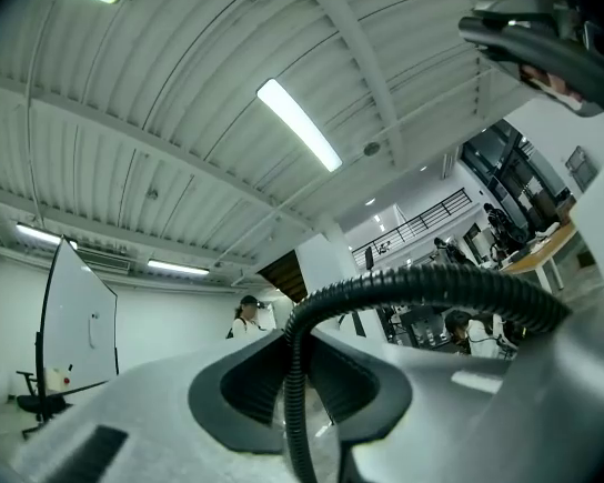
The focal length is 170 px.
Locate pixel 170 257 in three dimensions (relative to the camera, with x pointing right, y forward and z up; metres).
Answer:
(-2.655, 2.827, -0.295)

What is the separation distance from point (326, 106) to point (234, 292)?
15.616 feet

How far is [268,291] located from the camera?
212.41 inches

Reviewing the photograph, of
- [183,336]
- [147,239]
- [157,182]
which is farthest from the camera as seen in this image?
[183,336]

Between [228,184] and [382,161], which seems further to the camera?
[382,161]

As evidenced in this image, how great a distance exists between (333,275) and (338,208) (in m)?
1.28

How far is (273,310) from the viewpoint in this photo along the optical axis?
211.61 inches

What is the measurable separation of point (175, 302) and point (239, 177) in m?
3.42

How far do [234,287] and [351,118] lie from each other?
15.359 ft

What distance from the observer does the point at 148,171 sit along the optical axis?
1440mm

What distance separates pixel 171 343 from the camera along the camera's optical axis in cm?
269.2

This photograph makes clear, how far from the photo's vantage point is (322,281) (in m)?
3.21

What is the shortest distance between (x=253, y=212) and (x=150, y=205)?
1.57 metres

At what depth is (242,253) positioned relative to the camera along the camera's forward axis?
3.67 m

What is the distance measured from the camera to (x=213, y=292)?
4211 mm

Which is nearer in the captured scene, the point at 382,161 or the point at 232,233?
the point at 382,161

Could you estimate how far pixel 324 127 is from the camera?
1766 mm

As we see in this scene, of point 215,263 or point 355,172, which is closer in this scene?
point 355,172

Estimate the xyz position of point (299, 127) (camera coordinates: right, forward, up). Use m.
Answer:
(-0.015, 1.373, 1.045)

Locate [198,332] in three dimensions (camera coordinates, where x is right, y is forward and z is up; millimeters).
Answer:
(-2496, 3305, -2202)

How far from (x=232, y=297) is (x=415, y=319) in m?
4.60

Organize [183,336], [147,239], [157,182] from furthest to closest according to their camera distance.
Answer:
[183,336] > [147,239] > [157,182]

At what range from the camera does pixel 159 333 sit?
2599mm
